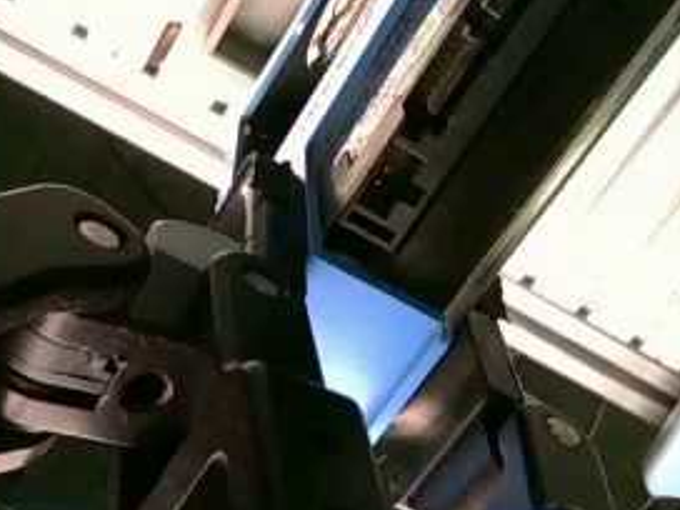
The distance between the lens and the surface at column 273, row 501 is 8.2 centimetres.
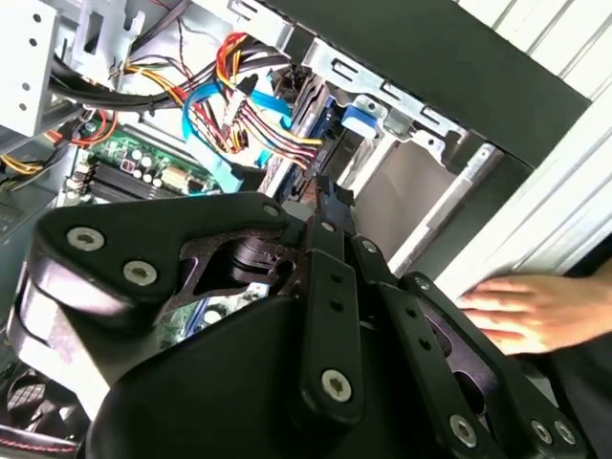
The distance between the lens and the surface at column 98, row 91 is 25.3 centimetres.
